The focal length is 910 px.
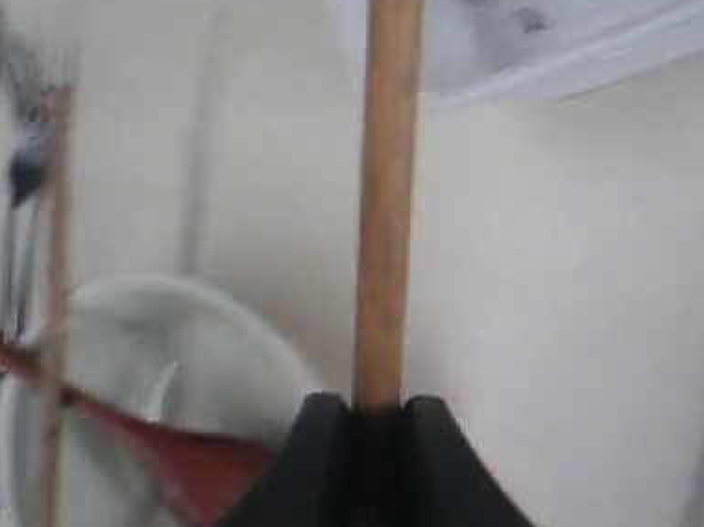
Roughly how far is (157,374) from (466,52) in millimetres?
158

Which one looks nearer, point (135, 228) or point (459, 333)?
point (459, 333)

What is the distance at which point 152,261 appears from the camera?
33.9 cm

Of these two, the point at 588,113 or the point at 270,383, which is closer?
the point at 588,113

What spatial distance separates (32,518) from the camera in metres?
0.31

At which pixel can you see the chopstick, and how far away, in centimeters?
(388, 104), 10.1 centimeters

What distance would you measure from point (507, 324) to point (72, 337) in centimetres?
14.0

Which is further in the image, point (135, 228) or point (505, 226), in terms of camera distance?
point (135, 228)

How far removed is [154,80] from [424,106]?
0.11m

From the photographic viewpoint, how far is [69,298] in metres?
0.29

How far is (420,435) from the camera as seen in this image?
10.3 centimetres

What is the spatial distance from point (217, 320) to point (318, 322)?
37mm

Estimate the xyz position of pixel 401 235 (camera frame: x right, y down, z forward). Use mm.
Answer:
(6, -3, 107)

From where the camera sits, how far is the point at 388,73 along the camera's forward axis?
100 mm

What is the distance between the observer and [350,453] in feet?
0.35

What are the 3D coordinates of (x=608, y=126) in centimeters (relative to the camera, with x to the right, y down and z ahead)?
(7.5, -4.0, 26.6)

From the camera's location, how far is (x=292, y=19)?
1.009 feet

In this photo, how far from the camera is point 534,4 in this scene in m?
0.27
